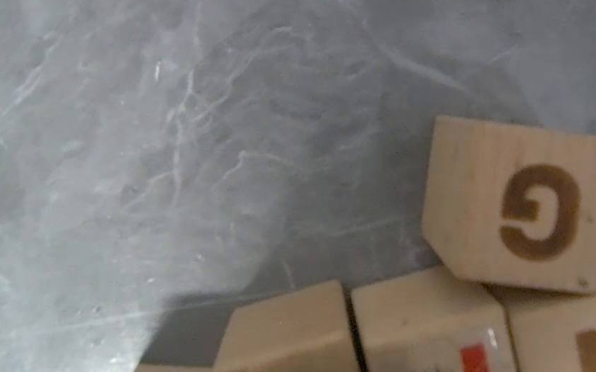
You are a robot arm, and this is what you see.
* **the spot at column 116, row 228 depth estimate (inches):** 4.8
* **the spot at column 417, row 147 depth estimate (inches):** 4.8
* **the spot at column 63, row 265 depth estimate (inches):** 4.9
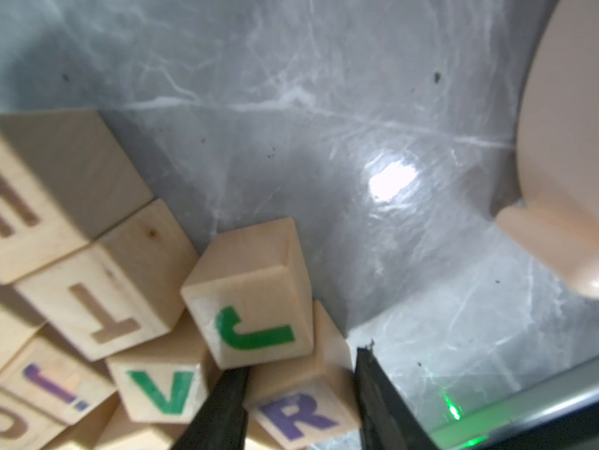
* **the spot at column 520, row 275 depth estimate (inches):** 3.8
* **the spot at column 83, row 48 depth estimate (inches):** 2.7
* **the spot at column 385, row 256 depth estimate (inches):** 3.7
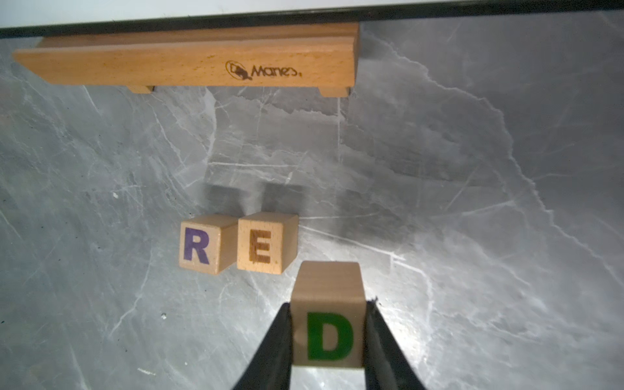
* **the spot at column 499, row 192 depth estimate (inches):** 5.3
* **the spot at column 69, row 58 depth estimate (inches):** 4.6
* **the spot at column 407, row 131 depth estimate (inches):** 5.6
